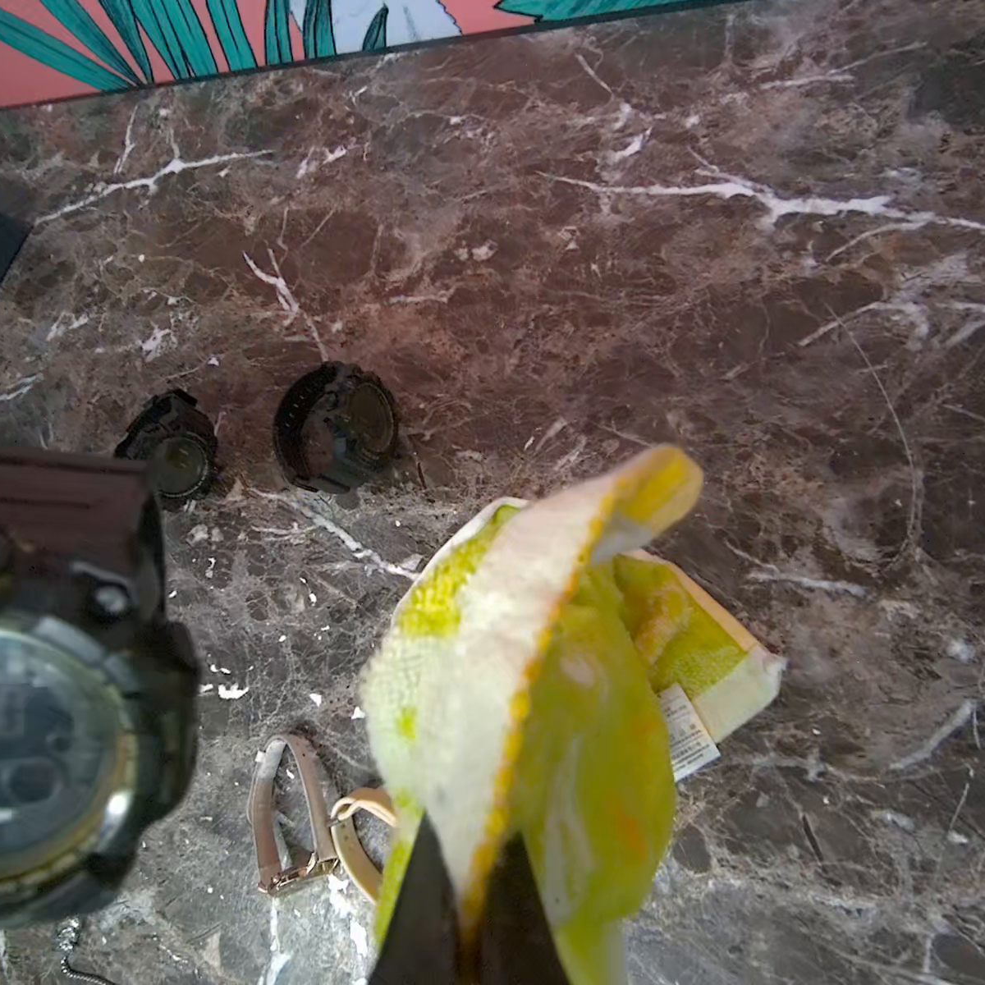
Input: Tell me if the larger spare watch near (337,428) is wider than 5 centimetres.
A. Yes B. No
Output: A. Yes
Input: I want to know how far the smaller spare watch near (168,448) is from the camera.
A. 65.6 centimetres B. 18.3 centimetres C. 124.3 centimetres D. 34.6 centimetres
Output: D. 34.6 centimetres
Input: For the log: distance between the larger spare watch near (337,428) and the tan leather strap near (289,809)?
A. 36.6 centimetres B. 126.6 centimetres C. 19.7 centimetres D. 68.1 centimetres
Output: C. 19.7 centimetres
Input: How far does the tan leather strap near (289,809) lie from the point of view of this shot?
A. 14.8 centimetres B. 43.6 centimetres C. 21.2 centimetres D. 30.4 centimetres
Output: D. 30.4 centimetres
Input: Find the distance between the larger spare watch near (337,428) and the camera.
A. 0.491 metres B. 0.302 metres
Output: B. 0.302 metres
